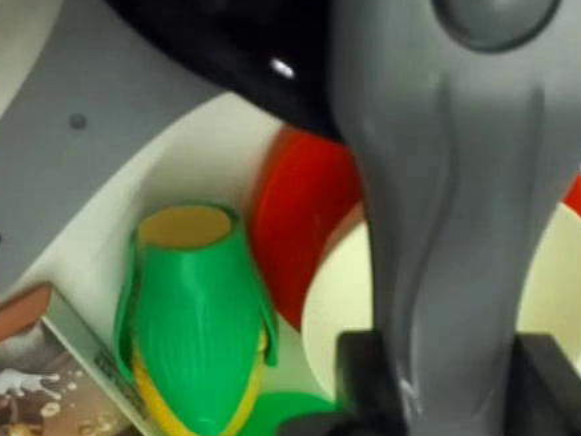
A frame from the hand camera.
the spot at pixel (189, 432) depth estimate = 276 millimeters
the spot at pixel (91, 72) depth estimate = 171 millimeters
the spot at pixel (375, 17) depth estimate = 137 millimeters
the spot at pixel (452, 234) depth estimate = 150 millimeters
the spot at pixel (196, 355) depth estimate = 258 millimeters
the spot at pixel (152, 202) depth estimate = 283 millimeters
